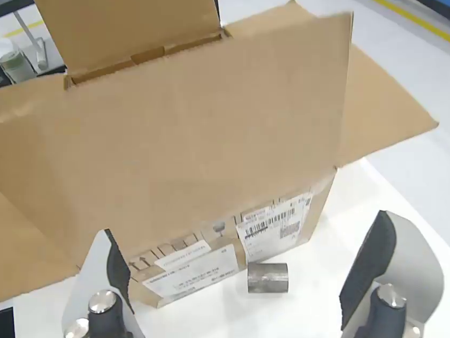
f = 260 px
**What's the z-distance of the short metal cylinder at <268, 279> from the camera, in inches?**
12.2 in or so.

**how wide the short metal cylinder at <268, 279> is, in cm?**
4.9 cm, roughly.

